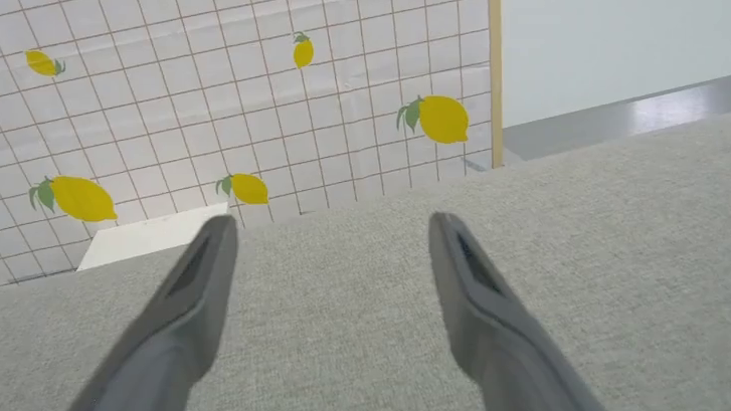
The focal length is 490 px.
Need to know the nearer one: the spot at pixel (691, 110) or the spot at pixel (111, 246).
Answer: The spot at pixel (111, 246), I think.
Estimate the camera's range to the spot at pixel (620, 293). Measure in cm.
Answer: The camera is 20.3 centimeters from the spot at pixel (620, 293).
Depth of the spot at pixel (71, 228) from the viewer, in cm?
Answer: Estimated at 77.1 centimeters.
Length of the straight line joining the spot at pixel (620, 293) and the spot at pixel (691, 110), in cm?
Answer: That's roughly 121.0 centimeters.
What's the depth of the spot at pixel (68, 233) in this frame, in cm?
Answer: 77.4 centimeters, roughly.
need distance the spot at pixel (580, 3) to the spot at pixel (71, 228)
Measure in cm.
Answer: Around 103.2 centimeters, point to point.
